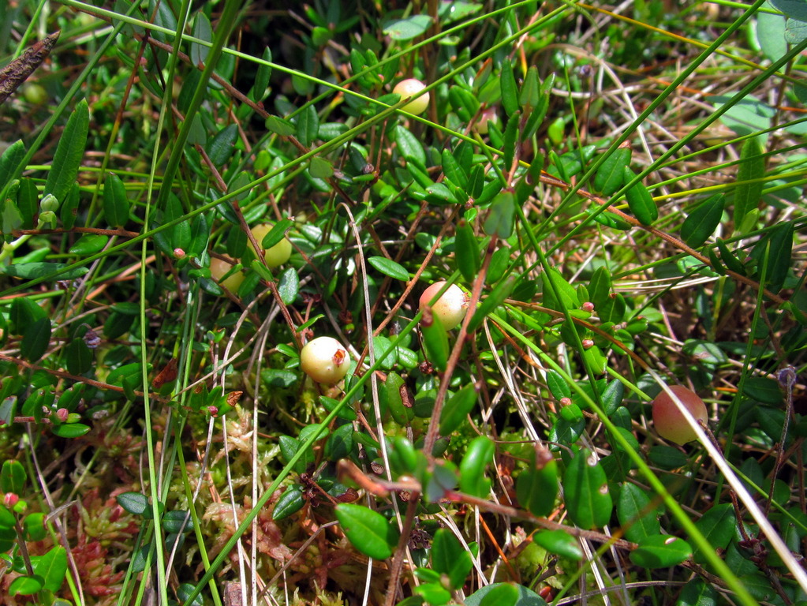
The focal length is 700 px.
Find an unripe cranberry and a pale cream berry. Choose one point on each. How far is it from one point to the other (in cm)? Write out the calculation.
Unripe cranberry: at (674, 417), depth ≈ 14.6 cm
Pale cream berry: at (324, 360), depth ≈ 15.0 cm
Gap in the image plane ≈ 7.4 cm
Depth gap = 15.0 - 14.6 = 0.4 cm
Distance = √(gap in the image plane² + depth gap²) = √(7.4² + 0.4²) = 7.4 cm
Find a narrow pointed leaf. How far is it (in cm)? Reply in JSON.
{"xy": [69, 153], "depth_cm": 14.7}
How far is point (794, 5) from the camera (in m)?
0.150
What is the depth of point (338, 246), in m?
0.172
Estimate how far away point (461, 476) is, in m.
0.105
